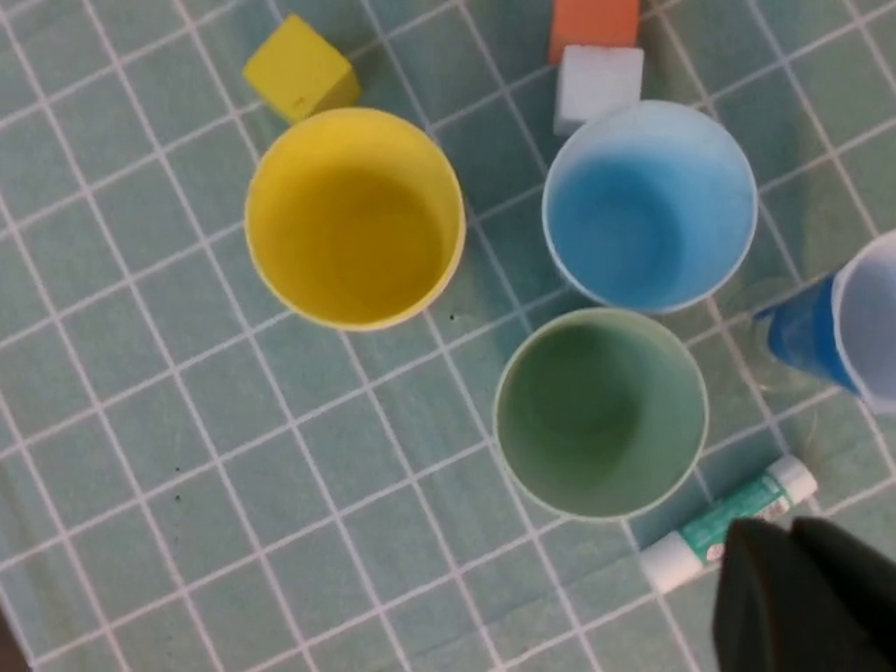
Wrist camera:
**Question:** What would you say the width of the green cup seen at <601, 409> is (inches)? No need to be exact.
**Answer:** 3 inches

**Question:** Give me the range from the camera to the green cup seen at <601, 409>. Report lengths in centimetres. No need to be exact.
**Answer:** 37 centimetres

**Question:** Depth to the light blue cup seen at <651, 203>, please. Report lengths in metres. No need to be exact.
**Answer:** 0.37 metres

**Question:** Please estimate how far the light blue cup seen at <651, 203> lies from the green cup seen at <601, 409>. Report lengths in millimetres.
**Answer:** 93 millimetres

